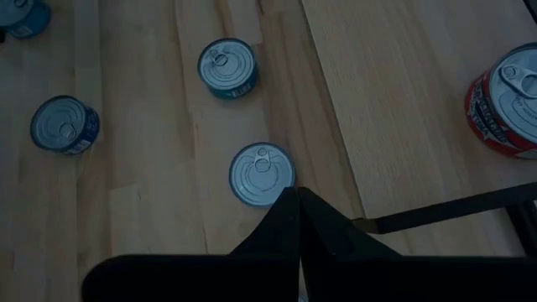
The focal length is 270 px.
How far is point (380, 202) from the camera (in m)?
0.22
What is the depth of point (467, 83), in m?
0.24
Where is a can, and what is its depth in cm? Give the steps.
Location: (64, 128)
Endpoints: (59, 152), (71, 97)
Apparent size = √((71 − 59)² + (152 − 97)²) = 56 px
Actual size ≈ 8.4 cm
Depth = focal length × actual size / apparent size = 270 × 8.4 / 56 = 40.5 cm
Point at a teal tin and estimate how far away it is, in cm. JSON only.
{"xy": [25, 13], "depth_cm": 45.2}
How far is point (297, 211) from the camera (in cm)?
8.2
